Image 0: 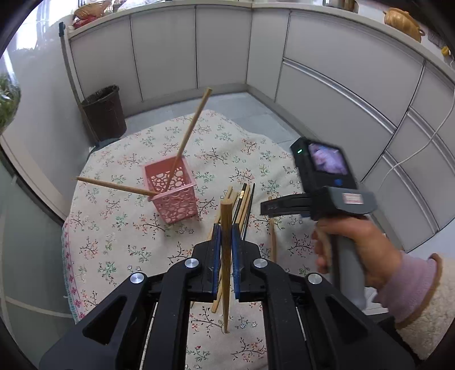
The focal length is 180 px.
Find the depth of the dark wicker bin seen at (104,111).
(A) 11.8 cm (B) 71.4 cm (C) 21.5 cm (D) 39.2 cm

(B) 71.4 cm

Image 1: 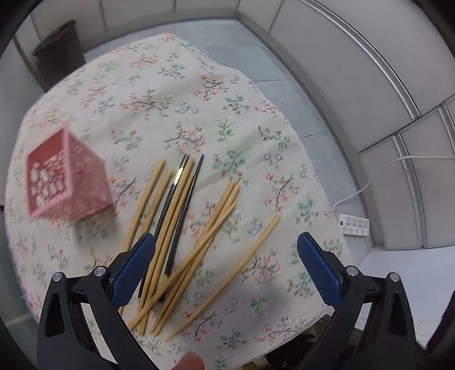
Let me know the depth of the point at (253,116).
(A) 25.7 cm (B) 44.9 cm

(A) 25.7 cm

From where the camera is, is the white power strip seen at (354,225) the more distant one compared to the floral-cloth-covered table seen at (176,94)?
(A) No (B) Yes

(B) Yes

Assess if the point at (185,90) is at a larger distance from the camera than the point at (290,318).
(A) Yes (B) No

(A) Yes

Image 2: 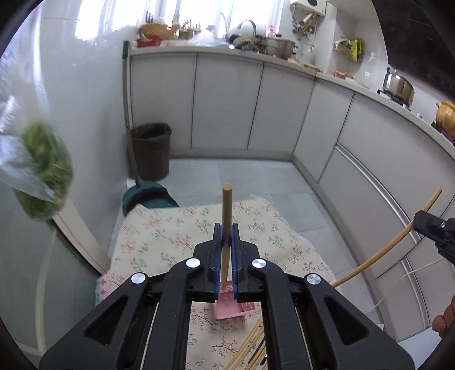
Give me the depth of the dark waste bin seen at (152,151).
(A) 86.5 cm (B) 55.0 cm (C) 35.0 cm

(A) 86.5 cm

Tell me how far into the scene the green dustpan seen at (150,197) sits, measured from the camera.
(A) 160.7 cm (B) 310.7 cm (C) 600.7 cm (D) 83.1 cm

(D) 83.1 cm

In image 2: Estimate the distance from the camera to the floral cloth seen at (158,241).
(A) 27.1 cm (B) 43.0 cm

(B) 43.0 cm

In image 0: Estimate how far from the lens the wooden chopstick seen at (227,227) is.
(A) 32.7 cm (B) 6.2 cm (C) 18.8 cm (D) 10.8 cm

(D) 10.8 cm

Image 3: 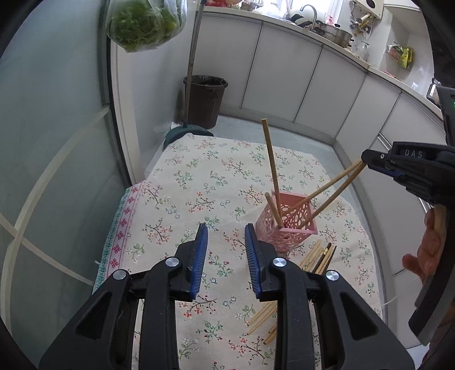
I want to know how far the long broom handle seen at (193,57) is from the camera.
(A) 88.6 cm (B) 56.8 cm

(B) 56.8 cm

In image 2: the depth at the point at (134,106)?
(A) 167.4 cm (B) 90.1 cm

(B) 90.1 cm

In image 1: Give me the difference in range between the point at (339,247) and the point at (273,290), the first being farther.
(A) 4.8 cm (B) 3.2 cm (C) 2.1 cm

(B) 3.2 cm

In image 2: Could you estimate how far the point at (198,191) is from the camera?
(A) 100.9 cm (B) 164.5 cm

(A) 100.9 cm

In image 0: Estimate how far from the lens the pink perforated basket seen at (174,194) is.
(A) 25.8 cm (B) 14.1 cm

(A) 25.8 cm

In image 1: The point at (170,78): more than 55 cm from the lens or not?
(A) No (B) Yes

(A) No

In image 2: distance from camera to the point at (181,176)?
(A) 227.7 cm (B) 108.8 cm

(B) 108.8 cm

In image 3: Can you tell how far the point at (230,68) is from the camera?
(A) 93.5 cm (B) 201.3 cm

(A) 93.5 cm

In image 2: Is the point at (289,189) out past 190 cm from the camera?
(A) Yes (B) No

(B) No

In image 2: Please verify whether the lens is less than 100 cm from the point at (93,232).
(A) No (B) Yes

(B) Yes

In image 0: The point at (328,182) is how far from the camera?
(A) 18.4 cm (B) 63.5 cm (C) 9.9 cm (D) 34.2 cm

(A) 18.4 cm

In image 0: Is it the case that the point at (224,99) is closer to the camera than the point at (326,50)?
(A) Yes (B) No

(B) No

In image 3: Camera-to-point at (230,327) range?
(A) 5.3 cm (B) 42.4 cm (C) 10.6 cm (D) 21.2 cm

(D) 21.2 cm

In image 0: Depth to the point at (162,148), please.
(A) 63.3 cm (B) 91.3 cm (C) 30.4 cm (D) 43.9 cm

(D) 43.9 cm

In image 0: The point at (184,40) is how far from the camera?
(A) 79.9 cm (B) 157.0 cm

(A) 79.9 cm

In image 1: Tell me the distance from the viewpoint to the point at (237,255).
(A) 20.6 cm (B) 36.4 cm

(A) 20.6 cm

